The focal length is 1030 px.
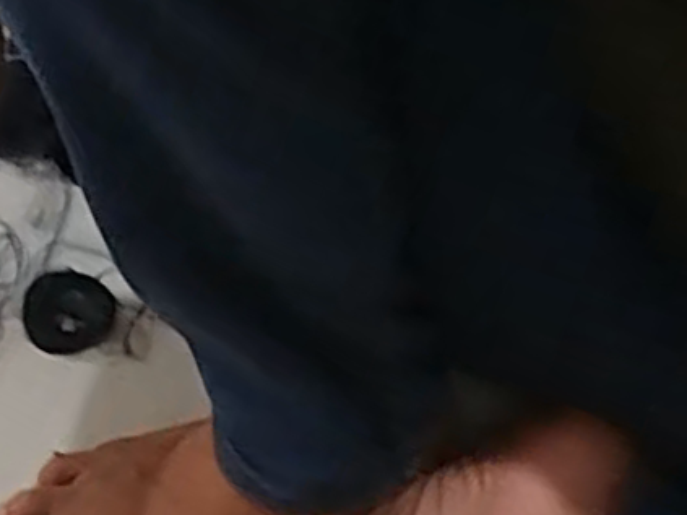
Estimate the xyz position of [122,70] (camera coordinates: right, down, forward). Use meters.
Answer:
(-0.059, -0.049, 0.267)

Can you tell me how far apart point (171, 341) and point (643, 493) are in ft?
0.838

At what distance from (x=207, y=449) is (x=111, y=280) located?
0.482 feet

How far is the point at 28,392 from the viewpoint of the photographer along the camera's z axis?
1.703 ft

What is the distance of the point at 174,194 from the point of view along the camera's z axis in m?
0.305

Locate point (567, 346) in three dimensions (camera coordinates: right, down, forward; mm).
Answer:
(83, 34, 401)

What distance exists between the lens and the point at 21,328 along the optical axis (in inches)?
21.33

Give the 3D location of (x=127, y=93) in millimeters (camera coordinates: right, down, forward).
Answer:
(-59, -44, 274)

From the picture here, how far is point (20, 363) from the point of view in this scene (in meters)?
0.530

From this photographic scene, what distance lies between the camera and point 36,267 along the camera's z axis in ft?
1.867

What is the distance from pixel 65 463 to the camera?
47.5 cm

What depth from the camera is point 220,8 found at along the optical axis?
252 mm

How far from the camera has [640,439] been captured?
420 millimetres

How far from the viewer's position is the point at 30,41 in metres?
0.276
